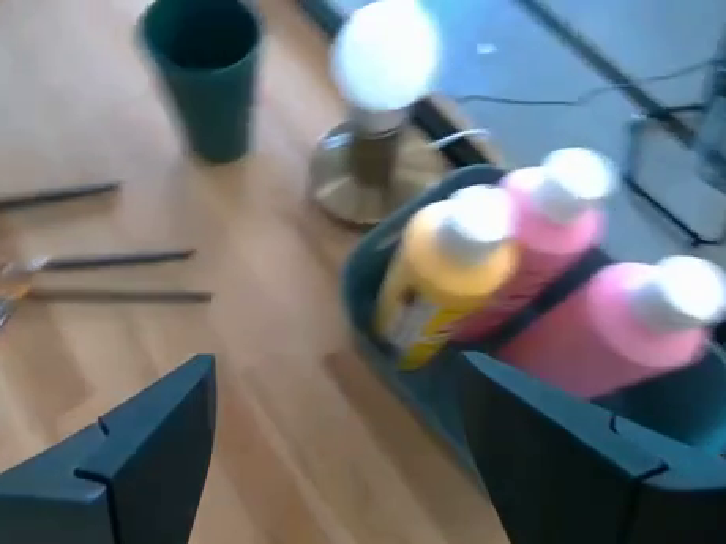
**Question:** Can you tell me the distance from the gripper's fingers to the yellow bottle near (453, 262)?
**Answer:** 13.1 cm

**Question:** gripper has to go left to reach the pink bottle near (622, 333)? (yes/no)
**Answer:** no

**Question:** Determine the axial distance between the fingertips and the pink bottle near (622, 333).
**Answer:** 9.8 cm

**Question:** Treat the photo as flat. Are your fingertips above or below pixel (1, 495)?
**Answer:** above

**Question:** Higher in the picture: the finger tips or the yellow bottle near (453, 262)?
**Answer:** the yellow bottle near (453, 262)

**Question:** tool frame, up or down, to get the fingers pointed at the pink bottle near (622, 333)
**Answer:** down

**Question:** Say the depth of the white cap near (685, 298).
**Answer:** 19.6 cm

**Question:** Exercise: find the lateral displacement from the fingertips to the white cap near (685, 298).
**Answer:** 13.9 cm right

